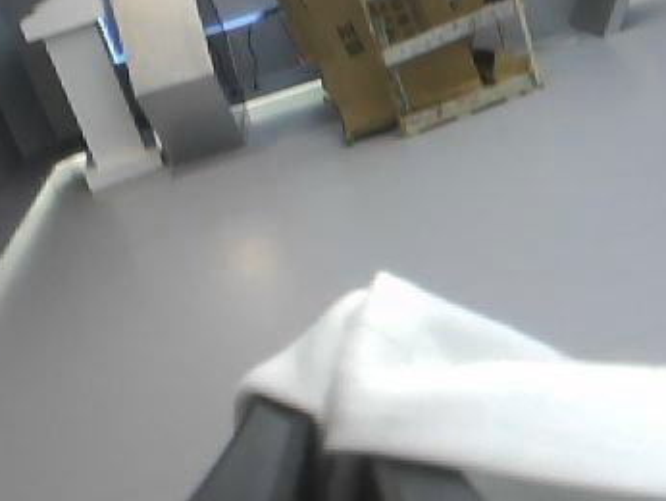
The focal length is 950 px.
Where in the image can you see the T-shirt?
(647, 434)

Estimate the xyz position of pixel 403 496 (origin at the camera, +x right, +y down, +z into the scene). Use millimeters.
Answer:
(6, 22, 88)

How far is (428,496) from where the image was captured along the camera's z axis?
0.088 meters

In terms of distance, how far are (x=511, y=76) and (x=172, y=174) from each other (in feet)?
5.798

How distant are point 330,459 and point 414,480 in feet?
0.048

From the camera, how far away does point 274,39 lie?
16.543ft

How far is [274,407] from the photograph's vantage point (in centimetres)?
10.6

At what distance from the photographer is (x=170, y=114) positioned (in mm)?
4650

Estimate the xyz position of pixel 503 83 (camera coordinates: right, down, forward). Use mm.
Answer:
(766, -751, 4244)

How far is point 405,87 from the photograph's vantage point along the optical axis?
13.779 ft

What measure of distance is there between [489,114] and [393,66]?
48.5 centimetres

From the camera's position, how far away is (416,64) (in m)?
4.180

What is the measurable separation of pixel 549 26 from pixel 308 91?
1291mm

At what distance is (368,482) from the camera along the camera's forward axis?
3.72 inches

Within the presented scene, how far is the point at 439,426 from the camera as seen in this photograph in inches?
4.05
